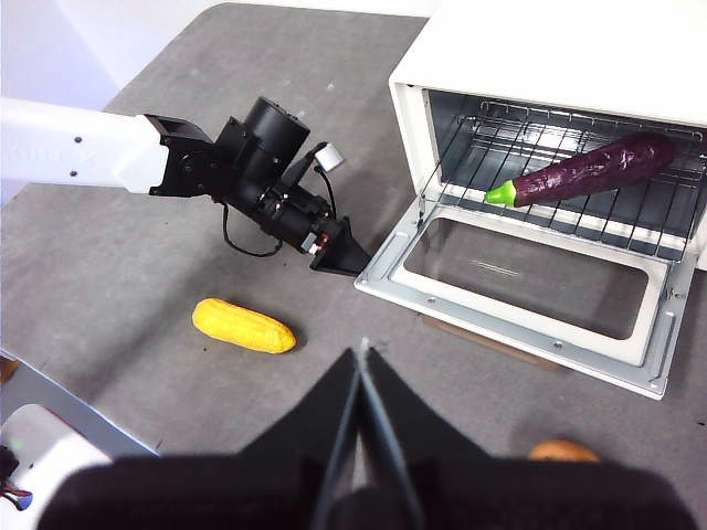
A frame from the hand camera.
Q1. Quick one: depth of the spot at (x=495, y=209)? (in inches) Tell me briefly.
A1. In camera coordinates, the spot at (x=495, y=209) has a depth of 22 in.

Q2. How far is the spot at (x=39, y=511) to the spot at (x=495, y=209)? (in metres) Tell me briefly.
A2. Taking depth into account, the spot at (x=39, y=511) and the spot at (x=495, y=209) are 0.59 m apart.

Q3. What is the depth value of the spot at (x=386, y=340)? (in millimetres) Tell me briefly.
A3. The camera is separated from the spot at (x=386, y=340) by 543 mm.

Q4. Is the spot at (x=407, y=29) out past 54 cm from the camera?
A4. yes

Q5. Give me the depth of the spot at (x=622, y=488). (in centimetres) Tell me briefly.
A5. The spot at (x=622, y=488) has a depth from the camera of 5 cm.

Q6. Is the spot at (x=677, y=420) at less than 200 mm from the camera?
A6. no

